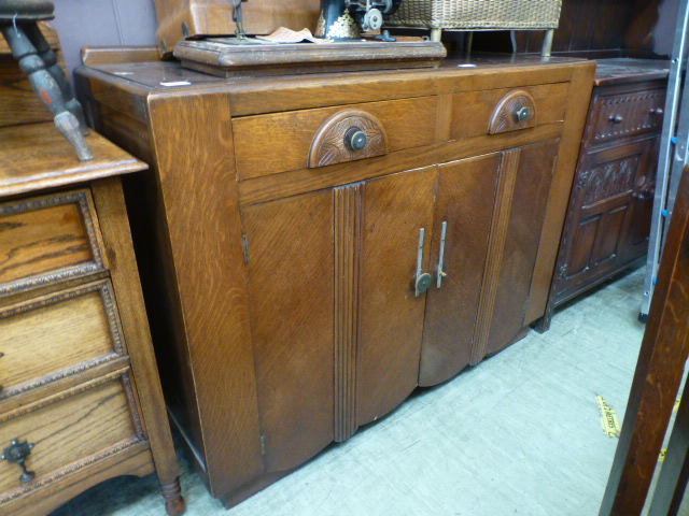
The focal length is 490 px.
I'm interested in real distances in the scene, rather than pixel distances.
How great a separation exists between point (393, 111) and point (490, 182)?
1.38ft

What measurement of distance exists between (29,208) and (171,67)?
0.51 m

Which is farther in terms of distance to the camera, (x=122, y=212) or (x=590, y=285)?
(x=590, y=285)

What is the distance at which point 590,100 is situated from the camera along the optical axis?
4.85 ft

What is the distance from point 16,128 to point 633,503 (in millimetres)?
1312

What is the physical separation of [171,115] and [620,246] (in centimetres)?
188

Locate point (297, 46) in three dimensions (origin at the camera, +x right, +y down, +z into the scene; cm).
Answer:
(-9, -40, 92)

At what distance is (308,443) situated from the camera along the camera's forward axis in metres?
1.24

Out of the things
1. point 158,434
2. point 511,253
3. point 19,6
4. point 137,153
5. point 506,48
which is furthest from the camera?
point 506,48

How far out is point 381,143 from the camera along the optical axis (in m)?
1.01

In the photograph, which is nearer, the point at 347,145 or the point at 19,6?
the point at 19,6

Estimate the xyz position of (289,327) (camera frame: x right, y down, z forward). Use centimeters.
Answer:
(-12, 15, 105)

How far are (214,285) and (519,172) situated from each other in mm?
913

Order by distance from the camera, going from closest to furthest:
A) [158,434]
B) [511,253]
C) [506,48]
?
[158,434] → [511,253] → [506,48]

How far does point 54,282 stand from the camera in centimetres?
80

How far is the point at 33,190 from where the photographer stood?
703 millimetres

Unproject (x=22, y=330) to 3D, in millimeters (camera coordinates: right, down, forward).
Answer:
(-532, 120, 813)

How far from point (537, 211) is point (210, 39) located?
104 cm

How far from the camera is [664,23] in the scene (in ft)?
7.50

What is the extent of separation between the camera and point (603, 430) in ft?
4.70

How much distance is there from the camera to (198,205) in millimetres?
833

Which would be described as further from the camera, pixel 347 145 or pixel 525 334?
pixel 525 334

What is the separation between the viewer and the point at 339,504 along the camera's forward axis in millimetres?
1210
